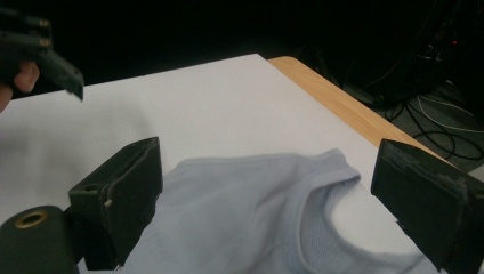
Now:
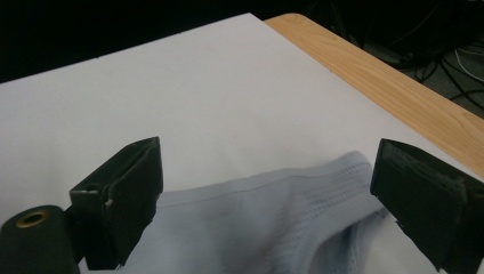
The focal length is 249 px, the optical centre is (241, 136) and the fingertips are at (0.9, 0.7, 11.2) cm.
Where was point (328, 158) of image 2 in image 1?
[313, 154]
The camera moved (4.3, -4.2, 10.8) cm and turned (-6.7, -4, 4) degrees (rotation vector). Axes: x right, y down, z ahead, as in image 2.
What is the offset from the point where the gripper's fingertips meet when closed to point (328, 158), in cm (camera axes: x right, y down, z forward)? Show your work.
Same point in image 1: (313, 154)
Lens distortion: small
Without the rotation = (313, 154) rotated by (6.7, 4, -4) degrees = (332, 119)
Disparity in y = 119 - 158 = -39 px
Pixels from centre = 119 - 136 = -17 px
Depth = (focal length * move down - pixels from centre * move ahead) / disparity = (249 * (-4.2) - (-17) * 10.8) / (-39) = (-1045.8 - (-183.6)) / (-39) = -862.2 / (-39) = 22.1 cm
Right of the camera = (x - centre x) * depth / focal length = (328 - 241) * 22.1 / 249 = 7.7 cm
Down from the camera = (y - centre y) * depth / focal length = (158 - 136) * 22.1 / 249 = 2.0 cm
Offset = (right, down, depth) - fingertips = (7.7, 2.0, 22.1) - (0.9, 0.7, 11.2) = (6.8, 1.3, 10.9) cm
Would the fingertips close on that exact spot? no
